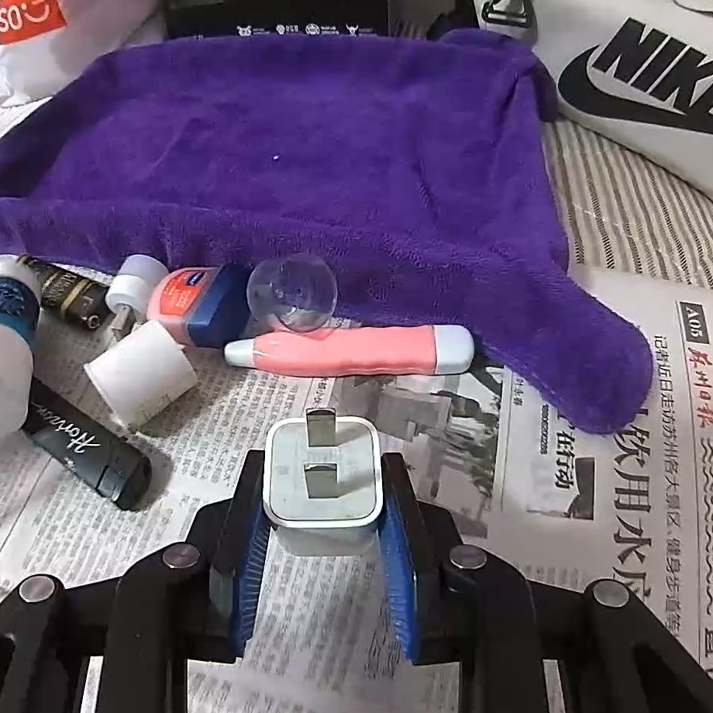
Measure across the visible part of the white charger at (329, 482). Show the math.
Real size ≈ 2.6 cm
Edge pixels: (263, 482), (381, 482)
Size in pixels = 381 − 263 = 118 px
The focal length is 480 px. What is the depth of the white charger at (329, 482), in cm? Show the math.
Depth = focal length × real size / size in pixels = 480 × 2.6 / 118 = 10.6 cm
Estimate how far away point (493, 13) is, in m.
0.228
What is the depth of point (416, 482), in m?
0.146
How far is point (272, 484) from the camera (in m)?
0.101
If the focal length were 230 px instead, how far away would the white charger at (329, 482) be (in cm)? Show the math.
Depth = focal length × real size / size in pixels = 230 × 2.6 / 118 = 5.1 cm
